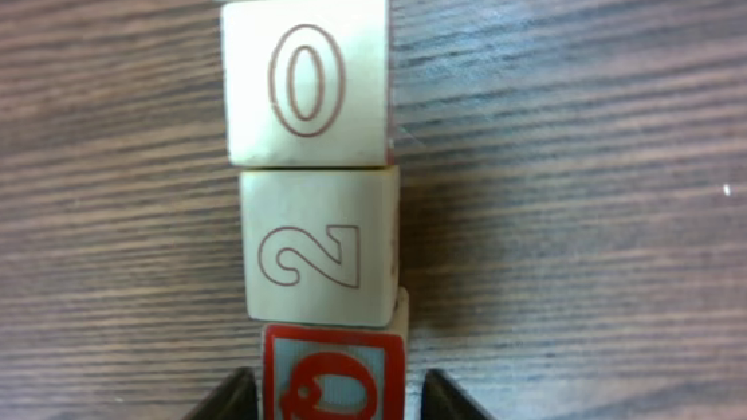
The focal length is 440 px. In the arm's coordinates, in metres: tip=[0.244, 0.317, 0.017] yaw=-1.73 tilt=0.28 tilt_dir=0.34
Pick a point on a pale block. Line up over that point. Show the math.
Pale block: at (333, 368)
Spot straight below the gripper: (335, 393)
Error right in the picture ≈ 0.001 m
Error up in the picture ≈ 0.008 m
Picture right, in the arm's axes = (cos(yaw), sin(yaw)) = (cos(-1.73), sin(-1.73)) = (-0.159, -0.987)
Picture up, in the arm's axes = (-sin(yaw), cos(yaw)) = (0.987, -0.159)
Move = error right × picture right + error up × picture up = 0.001 × (-0.159, -0.987) + 0.008 × (0.987, -0.159) = (0.008, -0.002) m
Goal = tip + move = (0.244, 0.317) + (0.008, -0.002) = (0.252, 0.315) m
Length of the move = √(0.008² + (-0.002)²) = 0.008 m
Lined up before moving (within 0.02 m)? 0.008 < 0.02, so yes
